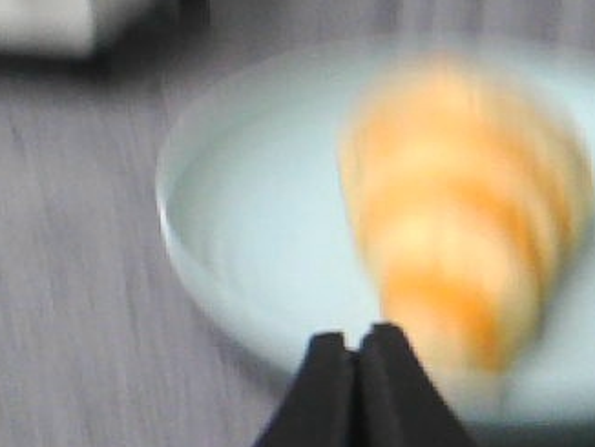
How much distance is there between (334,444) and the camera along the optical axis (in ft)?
0.283

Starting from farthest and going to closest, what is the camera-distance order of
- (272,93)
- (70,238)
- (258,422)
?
(272,93)
(70,238)
(258,422)

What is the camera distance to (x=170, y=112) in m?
0.396

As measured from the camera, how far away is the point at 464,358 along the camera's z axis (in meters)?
0.221

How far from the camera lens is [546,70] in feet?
1.178

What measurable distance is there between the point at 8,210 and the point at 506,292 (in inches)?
7.22

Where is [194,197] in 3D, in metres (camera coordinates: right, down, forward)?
(-0.033, -0.009, 0.295)

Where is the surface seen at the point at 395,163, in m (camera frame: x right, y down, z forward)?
(0.029, -0.018, 0.265)

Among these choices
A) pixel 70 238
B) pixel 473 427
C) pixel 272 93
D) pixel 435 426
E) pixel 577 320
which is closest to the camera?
pixel 435 426

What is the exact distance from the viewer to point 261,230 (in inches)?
11.92

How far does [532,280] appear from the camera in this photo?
0.785 ft

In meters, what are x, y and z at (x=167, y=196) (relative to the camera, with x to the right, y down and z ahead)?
(-0.040, -0.009, 0.278)

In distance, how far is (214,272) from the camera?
0.275 m

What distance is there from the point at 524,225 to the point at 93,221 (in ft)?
0.499

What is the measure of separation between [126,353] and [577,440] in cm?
12.3

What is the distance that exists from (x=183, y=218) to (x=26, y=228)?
0.066m

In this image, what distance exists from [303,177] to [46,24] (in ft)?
0.440

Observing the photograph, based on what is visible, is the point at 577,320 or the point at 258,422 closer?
the point at 258,422

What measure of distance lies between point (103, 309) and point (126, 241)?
0.038 meters

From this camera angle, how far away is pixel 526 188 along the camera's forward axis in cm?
25.2

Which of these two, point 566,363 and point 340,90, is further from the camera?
point 340,90

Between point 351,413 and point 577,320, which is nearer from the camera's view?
point 351,413

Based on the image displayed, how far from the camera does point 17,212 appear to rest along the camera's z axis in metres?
0.325
